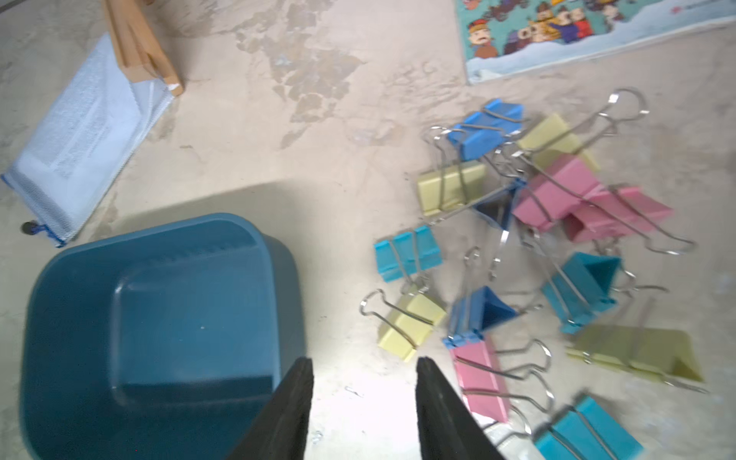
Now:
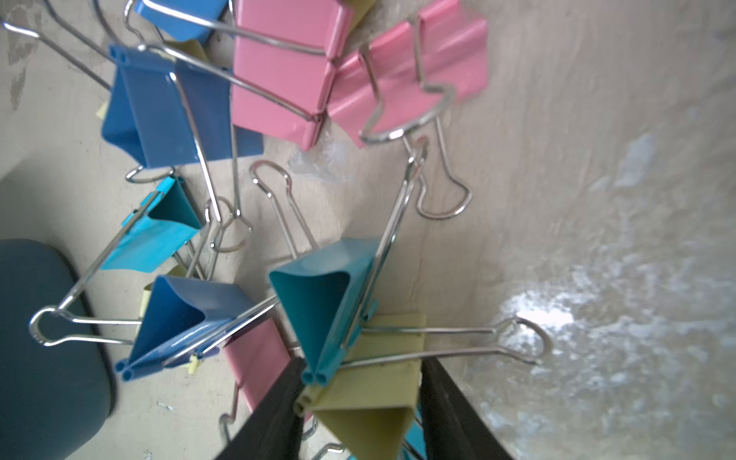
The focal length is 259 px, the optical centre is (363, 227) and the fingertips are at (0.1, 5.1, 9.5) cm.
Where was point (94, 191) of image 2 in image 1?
[340, 218]
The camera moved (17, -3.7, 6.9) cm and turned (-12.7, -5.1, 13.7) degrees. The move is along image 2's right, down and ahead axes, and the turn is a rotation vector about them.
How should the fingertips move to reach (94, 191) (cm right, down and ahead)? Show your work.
Match in image 1: (340, 218)
Lens distortion: small
Corrected for the turn = (340, 218) rotated by (12.7, 5.1, -13.7) degrees = (354, 163)
Parallax in x = 354 - 94 = 260 px
Pixels from centre = 354 - 363 = -9 px
Depth = (focal length * move right - pixels from centre * move ahead) / parallax = (259 * 17 - (-9) * 6.9) / 260 = (4403 - (-62.1)) / 260 = 4465.1 / 260 = 17.2 cm
Right of the camera: about -17.9 cm
Down from the camera: about -2.2 cm
From the fingertips = (right, down, depth) - fingertips = (-17.9, -2.2, 17.2) - (0.1, 5.1, 9.5) = (-18.0, -7.3, 7.7) cm
Is that point where the fingertips would close? no
